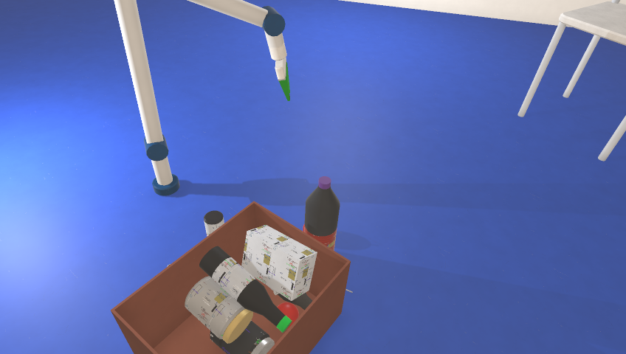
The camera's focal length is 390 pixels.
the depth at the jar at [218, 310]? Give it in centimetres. Approx. 82.1 cm.
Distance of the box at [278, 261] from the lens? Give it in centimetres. Approx. 85.4 cm.
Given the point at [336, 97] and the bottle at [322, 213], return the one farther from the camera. The point at [336, 97].
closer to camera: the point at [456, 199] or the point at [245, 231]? The point at [245, 231].
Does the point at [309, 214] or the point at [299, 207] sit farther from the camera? The point at [299, 207].
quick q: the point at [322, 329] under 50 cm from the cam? No.
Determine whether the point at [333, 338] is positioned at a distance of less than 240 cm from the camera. Yes.
